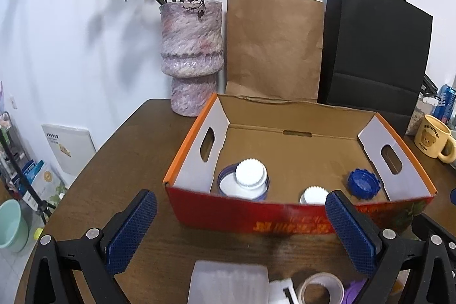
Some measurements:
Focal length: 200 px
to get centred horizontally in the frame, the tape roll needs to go left.
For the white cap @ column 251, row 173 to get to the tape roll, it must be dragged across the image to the right.
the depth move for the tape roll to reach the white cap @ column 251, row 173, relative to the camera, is farther
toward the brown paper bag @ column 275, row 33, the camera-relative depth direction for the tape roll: farther
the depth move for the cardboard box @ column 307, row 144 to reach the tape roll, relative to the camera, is closer
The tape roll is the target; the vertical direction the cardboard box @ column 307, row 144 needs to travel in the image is down.
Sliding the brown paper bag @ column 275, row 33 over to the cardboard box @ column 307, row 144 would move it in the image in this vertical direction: down.
